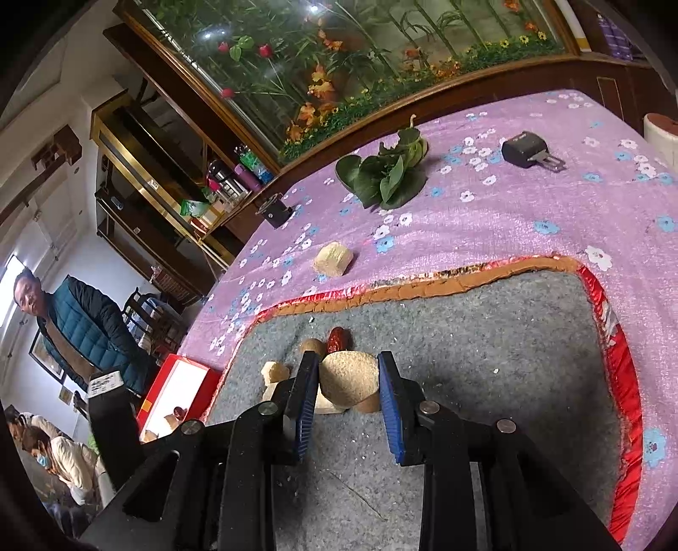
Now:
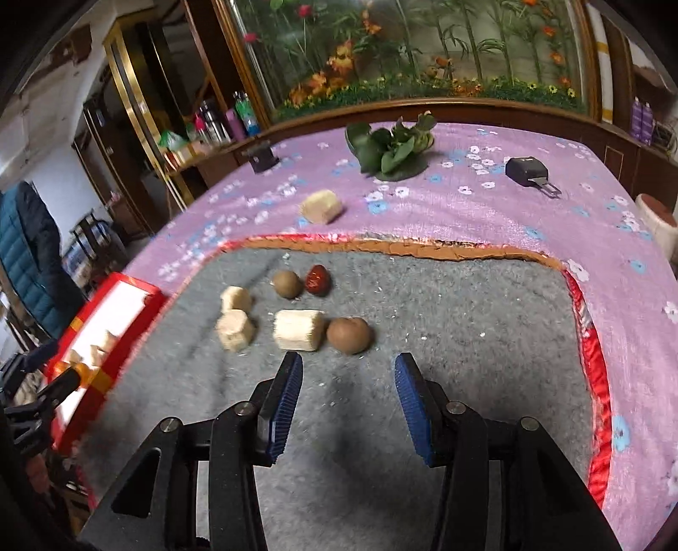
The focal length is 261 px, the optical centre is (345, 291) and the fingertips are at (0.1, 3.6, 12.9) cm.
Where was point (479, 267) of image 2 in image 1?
[488, 292]
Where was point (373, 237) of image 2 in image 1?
[382, 284]
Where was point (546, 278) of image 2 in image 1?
[560, 286]
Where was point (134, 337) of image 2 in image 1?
[200, 412]
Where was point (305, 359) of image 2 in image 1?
[337, 419]
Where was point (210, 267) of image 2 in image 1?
[250, 339]
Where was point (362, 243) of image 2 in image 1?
[373, 294]
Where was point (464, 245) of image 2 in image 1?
[470, 270]
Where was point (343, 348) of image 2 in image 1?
[368, 406]
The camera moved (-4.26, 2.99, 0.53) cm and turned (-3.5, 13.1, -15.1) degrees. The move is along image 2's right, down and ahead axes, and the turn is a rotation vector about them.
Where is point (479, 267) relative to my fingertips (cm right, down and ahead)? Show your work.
In image 1: (488, 292)
Lens distortion: large, but it mostly cancels out here
Corrected for the turn = (488, 292) rotated by (3.5, -13.1, 15.1) degrees = (416, 303)
Shift in x = 416 - 479 = -63 px
Pixels from centre = 416 - 345 = 71 px
Depth = (focal length · move right - pixels from centre · move ahead) / shift = (261 · (-4.26) - 71 · 0.53) / (-63) = (-1111.86 - 37.63) / (-63) = -1149.49 / (-63) = 18.2 cm
Right of the camera ≈ 10.3 cm
Down from the camera ≈ -1.9 cm
Offset = (right, down, depth) - fingertips = (10.3, -1.9, 18.2) - (0.1, 3.6, 12.9) = (10.2, -5.5, 5.3) cm
Between the fingers? no
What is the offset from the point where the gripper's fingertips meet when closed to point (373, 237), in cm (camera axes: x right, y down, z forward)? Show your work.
In image 1: (382, 284)
Lens distortion: small
Corrected for the turn = (382, 284) rotated by (3.5, -13.1, 15.1) degrees = (325, 270)
Shift in x = 325 - 373 = -48 px
Pixels from centre = 325 - 345 = -20 px
Depth = (focal length · move right - pixels from centre · move ahead) / shift = (261 · (-4.26) - (-20) · 0.53) / (-48) = (-1111.86 - (-10.6)) / (-48) = -1101.26 / (-48) = 22.9 cm
Right of the camera = (x - centre x) · depth / focal length = (373 - 345) · 22.9 / 261 = 2.5 cm
Down from the camera = (y - centre y) · depth / focal length = (237 - 291) · 22.9 / 261 = -4.7 cm
Offset = (right, down, depth) - fingertips = (2.5, -4.7, 22.9) - (0.1, 3.6, 12.9) = (2.4, -8.3, 10.0) cm
Between the fingers? no
